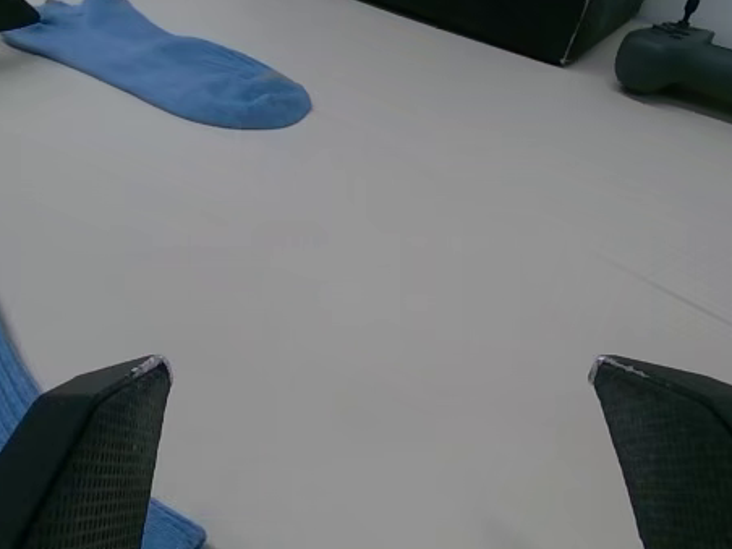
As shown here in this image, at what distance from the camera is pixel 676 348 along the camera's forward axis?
9.45 inches

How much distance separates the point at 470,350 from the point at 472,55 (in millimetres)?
317

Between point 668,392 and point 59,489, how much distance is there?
7.3 centimetres

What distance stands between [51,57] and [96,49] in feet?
0.09

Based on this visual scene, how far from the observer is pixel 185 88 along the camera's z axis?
34.6 centimetres

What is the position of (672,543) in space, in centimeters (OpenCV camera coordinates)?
(3.9, 3.4, 8.0)

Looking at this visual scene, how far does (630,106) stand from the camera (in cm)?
44.0

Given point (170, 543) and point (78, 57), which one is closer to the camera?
point (170, 543)

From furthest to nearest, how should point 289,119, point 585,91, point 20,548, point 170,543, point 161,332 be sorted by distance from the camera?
point 585,91 → point 289,119 → point 161,332 → point 170,543 → point 20,548

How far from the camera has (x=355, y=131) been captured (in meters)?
0.34

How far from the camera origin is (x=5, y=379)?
6.73 inches

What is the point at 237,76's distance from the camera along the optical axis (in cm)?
35.9

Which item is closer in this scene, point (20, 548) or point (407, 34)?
point (20, 548)

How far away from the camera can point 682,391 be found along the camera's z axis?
8.0cm

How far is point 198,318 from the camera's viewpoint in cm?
21.1

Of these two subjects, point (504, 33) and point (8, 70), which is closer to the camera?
point (8, 70)

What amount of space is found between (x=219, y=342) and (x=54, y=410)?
13.4 cm

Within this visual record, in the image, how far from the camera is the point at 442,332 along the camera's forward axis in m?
0.23

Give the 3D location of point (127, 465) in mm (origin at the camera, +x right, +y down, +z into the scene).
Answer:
(-31, 25, 80)

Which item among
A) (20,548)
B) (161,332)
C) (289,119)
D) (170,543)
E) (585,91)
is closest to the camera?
(20,548)

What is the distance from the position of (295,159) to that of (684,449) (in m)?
0.26

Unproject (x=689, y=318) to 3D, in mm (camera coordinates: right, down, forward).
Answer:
(129, 18, 258)

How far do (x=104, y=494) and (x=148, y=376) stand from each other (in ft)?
0.07
